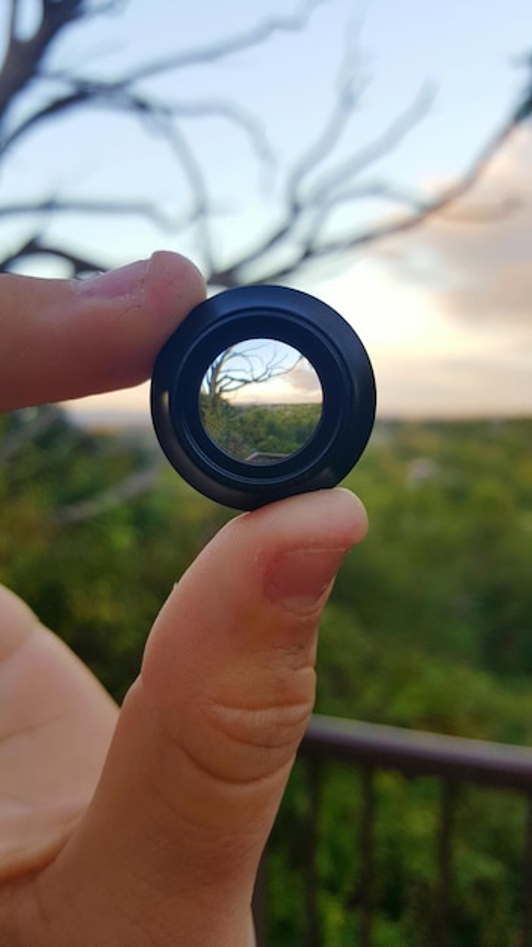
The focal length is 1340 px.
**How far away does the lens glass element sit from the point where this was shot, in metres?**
0.186 metres

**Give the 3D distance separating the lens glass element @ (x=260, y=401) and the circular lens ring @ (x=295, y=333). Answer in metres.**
0.014 metres

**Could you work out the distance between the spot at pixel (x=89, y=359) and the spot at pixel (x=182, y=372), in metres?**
0.014 metres

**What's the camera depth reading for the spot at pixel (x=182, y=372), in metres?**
0.194 metres

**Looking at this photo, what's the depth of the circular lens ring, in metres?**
0.194 metres

